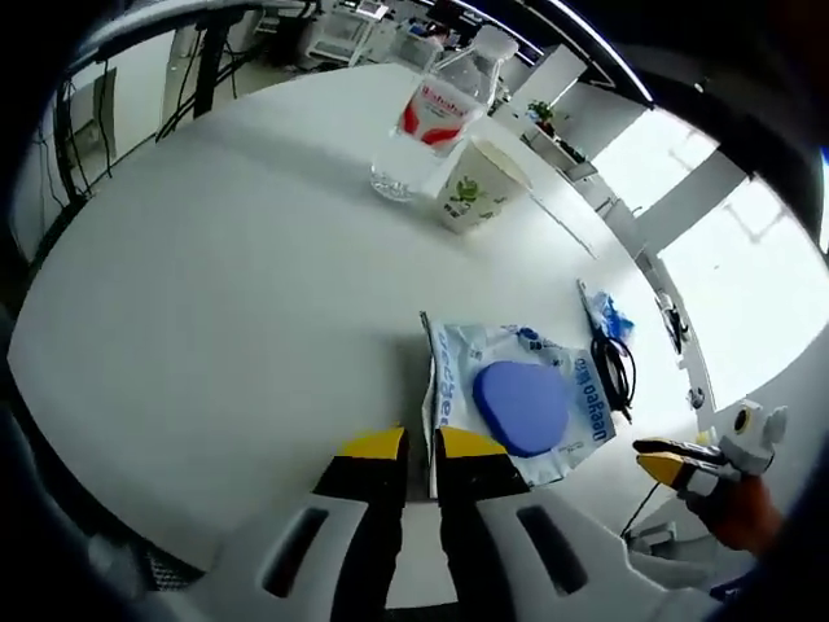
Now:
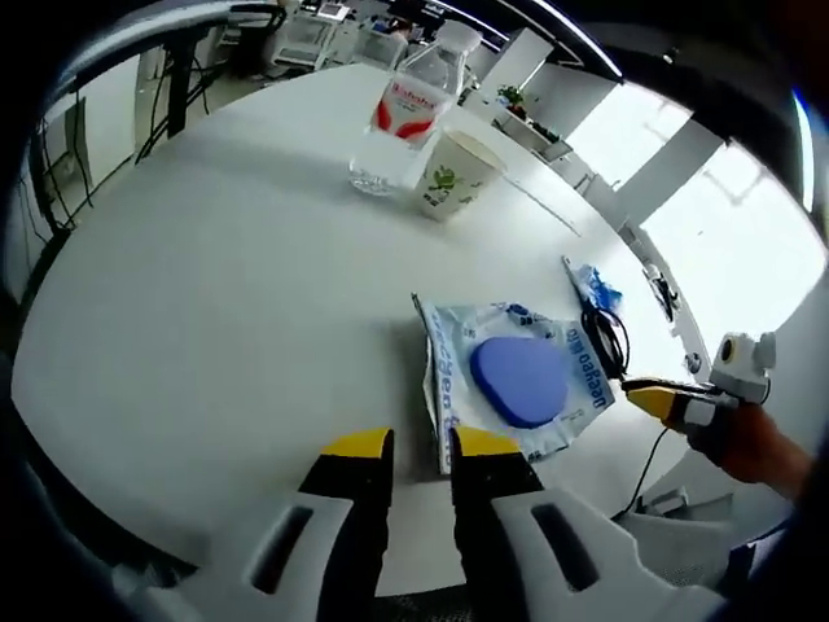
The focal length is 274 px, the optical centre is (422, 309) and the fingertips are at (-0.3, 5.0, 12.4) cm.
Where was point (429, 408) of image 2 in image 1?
[425, 431]
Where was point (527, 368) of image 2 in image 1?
[531, 395]
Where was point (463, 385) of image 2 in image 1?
[462, 408]
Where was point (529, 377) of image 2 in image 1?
[531, 405]
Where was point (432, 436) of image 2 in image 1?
[425, 459]
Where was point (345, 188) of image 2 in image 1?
[365, 190]
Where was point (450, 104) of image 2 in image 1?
[480, 113]
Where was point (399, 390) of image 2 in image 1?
[397, 407]
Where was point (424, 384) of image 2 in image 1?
[423, 406]
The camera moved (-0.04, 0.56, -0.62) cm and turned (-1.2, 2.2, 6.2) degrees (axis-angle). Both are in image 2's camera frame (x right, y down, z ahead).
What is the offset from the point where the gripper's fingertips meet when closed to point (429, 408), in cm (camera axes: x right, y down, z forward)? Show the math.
Same point in image 1: (425, 431)
Lens distortion: too large to triangulate
Depth ≈ 14.5 cm
Right of the camera ≈ 0.4 cm
Down from the camera ≈ 5.5 cm
From the fingertips = (right, down, depth) − fingertips = (0.4, 5.5, 14.5) − (-0.3, 5.0, 12.4) = (0.7, 0.5, 2.1) cm
Between the fingers? no
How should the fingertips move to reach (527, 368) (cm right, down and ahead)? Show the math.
Same point in image 1: (531, 395)
Lens distortion: small
Without the rotation = (531, 395) rotated by (1.2, -2.2, -6.2) degrees = (527, 376)
Parallax in y = 376 − 368 = 8 px, too small to triangulate
Depth ≈ 19.7 cm
Right of the camera ≈ 8.1 cm
Down from the camera ≈ 4.6 cm
From the fingertips = (right, down, depth) − fingertips = (8.1, 4.6, 19.7) − (-0.3, 5.0, 12.4) = (8.4, -0.4, 7.3) cm
Between the fingers? no
